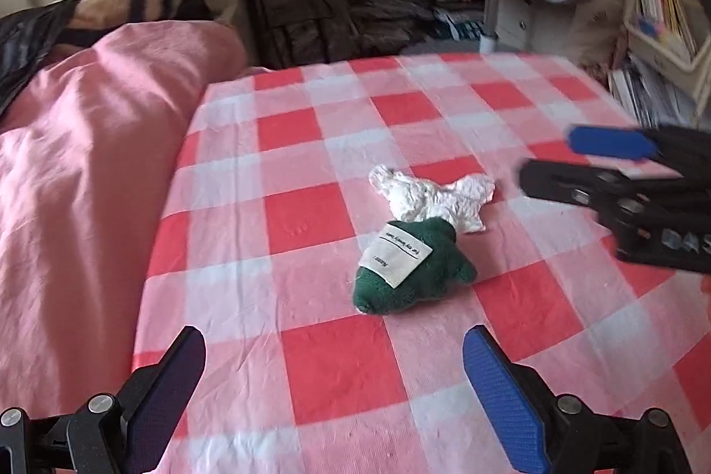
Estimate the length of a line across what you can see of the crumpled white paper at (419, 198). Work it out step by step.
True span ≈ 7.3 cm
Edge pixels: (379, 195), (484, 204)
Apparent span = √((484 - 379)² + (204 - 195)²) = 105 px
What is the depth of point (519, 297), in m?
0.188
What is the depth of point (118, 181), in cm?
25.4
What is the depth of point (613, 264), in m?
0.190
